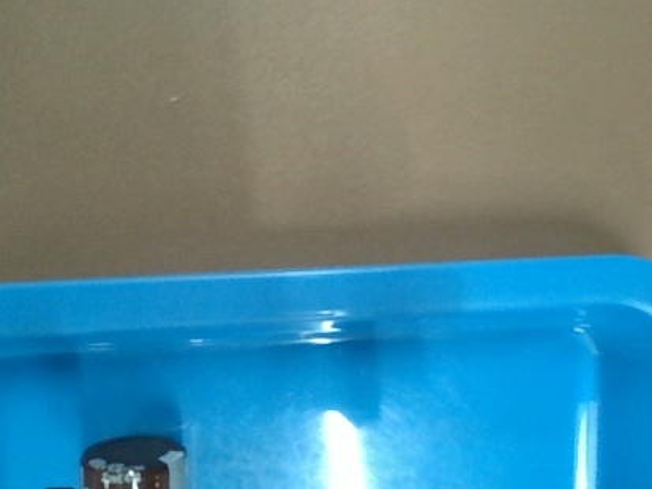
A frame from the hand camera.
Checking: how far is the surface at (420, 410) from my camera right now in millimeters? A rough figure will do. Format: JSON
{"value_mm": 195}
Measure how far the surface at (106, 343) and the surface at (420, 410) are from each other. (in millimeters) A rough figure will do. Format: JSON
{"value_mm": 100}
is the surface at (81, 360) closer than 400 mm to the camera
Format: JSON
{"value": true}
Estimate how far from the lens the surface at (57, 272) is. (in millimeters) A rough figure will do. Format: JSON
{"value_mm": 182}
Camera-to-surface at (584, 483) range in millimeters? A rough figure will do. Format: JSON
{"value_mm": 203}
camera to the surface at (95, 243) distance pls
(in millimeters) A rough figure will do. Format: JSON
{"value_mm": 183}
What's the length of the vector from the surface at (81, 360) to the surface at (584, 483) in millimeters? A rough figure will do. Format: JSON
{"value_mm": 169}
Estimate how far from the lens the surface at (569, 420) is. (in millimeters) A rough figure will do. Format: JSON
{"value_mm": 201}
